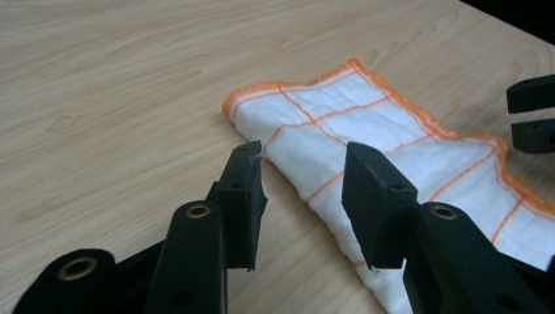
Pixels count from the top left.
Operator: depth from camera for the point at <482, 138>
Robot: 18.8 cm
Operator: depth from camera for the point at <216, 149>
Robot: 18.7 cm
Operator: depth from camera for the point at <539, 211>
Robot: 18.4 cm
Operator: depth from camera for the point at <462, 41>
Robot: 32.3 cm
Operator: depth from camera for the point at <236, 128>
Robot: 19.4 cm
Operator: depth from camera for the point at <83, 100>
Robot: 20.0 cm
